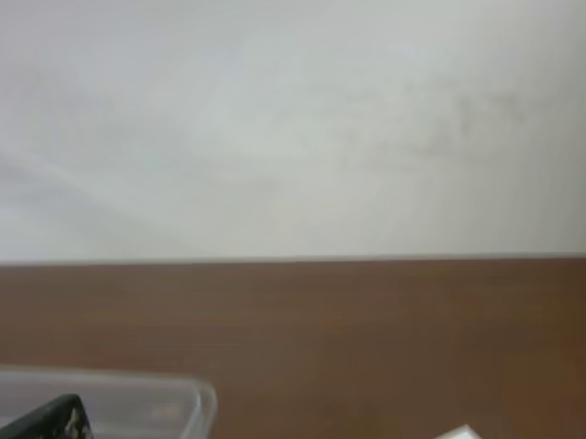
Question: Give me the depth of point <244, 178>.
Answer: 62.3cm

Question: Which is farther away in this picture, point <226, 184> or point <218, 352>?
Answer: Point <226, 184>

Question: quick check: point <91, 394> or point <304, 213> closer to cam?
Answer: Point <91, 394>

